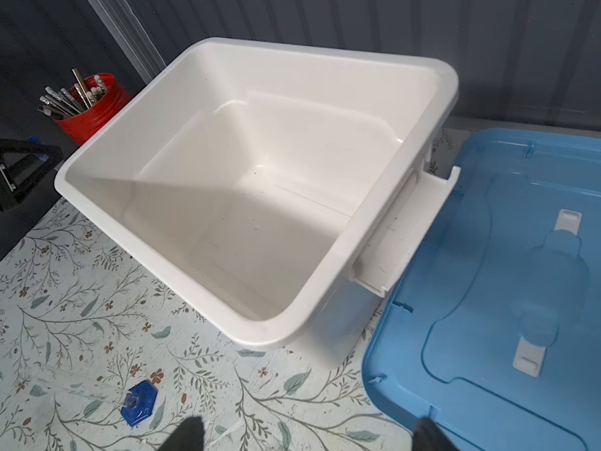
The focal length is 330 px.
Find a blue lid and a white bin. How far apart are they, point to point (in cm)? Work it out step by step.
Blue lid: pixel (567, 334), depth ≈ 27.6 cm
White bin: pixel (254, 179), depth ≈ 50.1 cm
Difference across the image ≈ 34.2 cm
Depth difference = 50.1 - 27.6 = 22.5 cm
Distance = sqrt(difference across the image^2 + depth difference^2) = sqrt(34.2^2 + 22.5^2) = 40.9 cm
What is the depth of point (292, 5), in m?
0.476
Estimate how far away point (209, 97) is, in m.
0.424
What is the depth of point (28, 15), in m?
0.575
